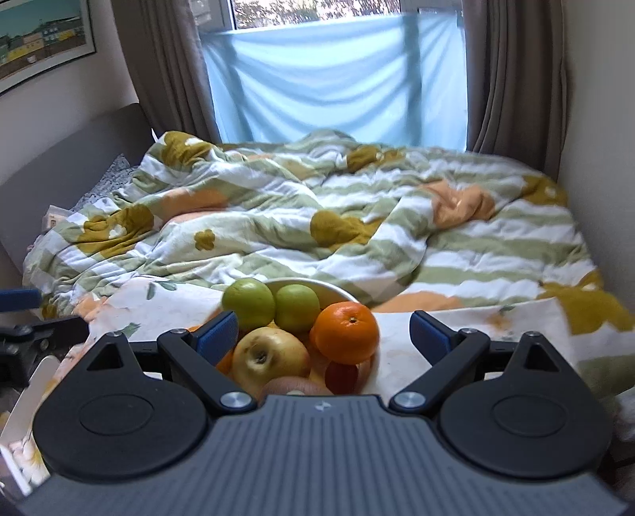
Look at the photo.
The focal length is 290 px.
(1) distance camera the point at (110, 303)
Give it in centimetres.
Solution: 37.8cm
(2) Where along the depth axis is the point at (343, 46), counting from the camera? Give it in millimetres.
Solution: 1125mm
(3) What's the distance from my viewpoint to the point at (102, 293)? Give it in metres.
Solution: 0.682m
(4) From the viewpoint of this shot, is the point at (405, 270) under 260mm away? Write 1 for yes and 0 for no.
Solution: 0
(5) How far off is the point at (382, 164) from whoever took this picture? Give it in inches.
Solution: 38.6in
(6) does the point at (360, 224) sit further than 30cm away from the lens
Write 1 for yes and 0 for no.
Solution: 1
